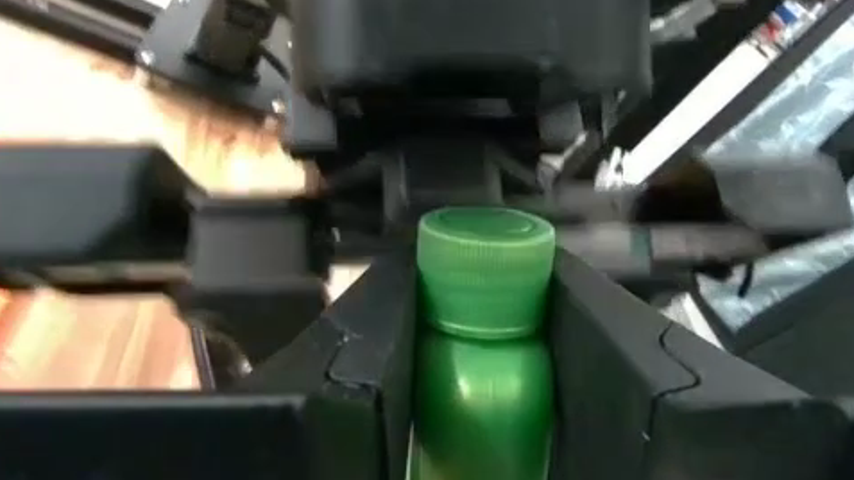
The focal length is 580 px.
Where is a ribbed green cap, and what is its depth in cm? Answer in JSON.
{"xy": [478, 258], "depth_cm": 8.4}
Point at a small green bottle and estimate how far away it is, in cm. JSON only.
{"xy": [478, 375], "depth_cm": 8.4}
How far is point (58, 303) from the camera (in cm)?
32.2
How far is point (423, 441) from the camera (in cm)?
8.7
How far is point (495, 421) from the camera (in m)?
0.083
